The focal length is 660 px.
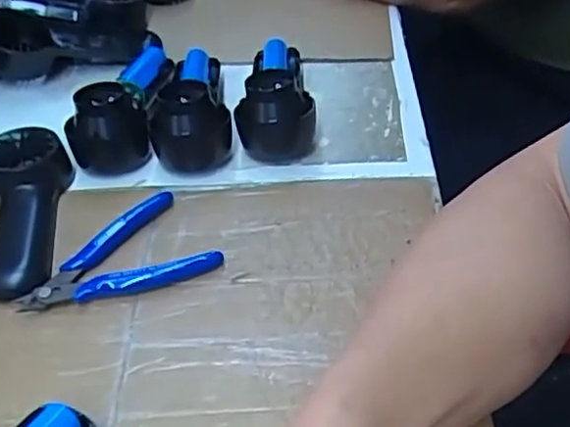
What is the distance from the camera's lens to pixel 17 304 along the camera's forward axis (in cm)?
40.7

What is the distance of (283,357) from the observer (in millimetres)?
376

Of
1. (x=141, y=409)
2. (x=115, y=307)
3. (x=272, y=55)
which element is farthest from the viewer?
(x=272, y=55)

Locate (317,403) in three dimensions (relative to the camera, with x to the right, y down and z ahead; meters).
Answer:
(0.014, 0.080, 0.277)

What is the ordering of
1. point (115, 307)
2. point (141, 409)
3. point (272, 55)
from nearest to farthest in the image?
point (141, 409), point (115, 307), point (272, 55)

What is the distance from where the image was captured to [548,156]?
1.193 ft

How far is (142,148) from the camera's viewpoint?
0.510 meters

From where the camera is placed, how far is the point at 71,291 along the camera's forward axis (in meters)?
0.408

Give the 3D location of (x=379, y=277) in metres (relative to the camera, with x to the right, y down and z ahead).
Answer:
(0.060, 0.041, 0.414)

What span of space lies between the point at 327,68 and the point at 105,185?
232 mm

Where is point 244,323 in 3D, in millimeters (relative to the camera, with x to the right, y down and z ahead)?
(-24, 66, 393)

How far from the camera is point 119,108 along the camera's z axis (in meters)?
0.481

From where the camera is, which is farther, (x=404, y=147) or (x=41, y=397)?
(x=404, y=147)

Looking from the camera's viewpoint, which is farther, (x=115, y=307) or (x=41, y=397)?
(x=115, y=307)

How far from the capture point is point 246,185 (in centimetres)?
48.6

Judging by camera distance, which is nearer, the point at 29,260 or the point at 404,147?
the point at 29,260

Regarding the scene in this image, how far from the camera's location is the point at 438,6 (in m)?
0.659

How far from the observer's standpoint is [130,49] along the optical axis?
62.2 centimetres

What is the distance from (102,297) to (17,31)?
1.018 feet

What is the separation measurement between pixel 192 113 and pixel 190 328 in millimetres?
162

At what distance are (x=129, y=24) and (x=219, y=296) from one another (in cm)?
34.4

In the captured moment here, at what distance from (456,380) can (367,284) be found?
12.3 centimetres

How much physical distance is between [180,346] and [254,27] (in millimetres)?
440
